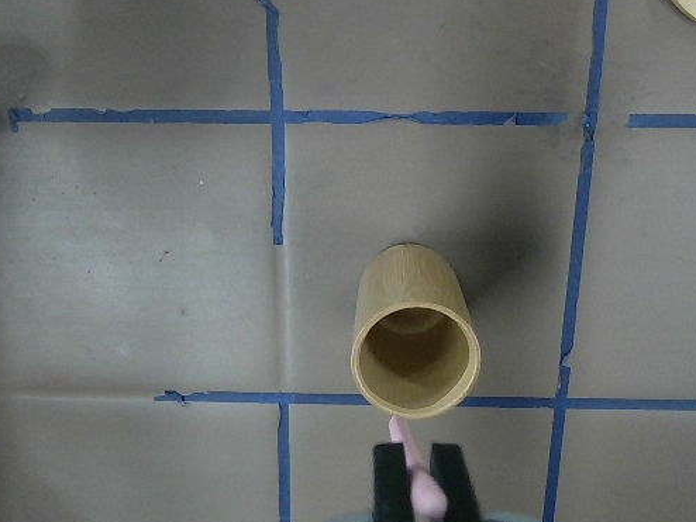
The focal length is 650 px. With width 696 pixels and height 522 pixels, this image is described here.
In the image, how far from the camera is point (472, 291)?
528 mm

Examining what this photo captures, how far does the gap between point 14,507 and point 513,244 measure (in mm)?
514

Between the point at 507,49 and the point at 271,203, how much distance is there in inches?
8.43

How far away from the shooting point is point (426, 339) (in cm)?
51.3

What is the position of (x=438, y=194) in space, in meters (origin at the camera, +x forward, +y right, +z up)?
(0.506, 0.071, 0.052)

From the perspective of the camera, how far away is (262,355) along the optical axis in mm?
557

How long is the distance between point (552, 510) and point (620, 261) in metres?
0.239

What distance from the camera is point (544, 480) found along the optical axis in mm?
576

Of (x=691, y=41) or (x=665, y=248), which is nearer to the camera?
(x=691, y=41)

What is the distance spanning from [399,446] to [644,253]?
0.423 metres

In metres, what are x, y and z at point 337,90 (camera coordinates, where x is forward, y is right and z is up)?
(0.487, -0.008, 0.128)

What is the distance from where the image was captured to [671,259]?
50.9cm

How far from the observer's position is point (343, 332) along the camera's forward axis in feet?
1.792

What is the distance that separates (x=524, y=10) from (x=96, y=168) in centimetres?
34.7

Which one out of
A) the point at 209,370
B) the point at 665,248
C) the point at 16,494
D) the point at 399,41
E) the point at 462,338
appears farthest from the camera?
the point at 16,494

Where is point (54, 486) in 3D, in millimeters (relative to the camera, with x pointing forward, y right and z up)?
(611, -268, -206)

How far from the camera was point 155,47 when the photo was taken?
487mm

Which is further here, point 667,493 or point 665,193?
point 667,493

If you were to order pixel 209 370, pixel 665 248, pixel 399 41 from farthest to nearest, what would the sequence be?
1. pixel 209 370
2. pixel 665 248
3. pixel 399 41

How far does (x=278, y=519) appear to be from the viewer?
606 mm

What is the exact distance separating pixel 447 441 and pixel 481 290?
0.467 ft

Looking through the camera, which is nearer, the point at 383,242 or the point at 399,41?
the point at 399,41

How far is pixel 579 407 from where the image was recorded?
553mm
